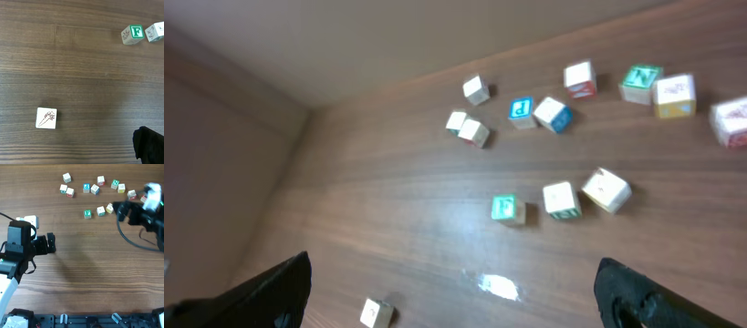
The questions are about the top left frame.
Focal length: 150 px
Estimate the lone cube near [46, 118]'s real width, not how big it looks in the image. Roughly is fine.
approximately 30 mm

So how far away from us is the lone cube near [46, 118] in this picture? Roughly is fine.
approximately 223 mm

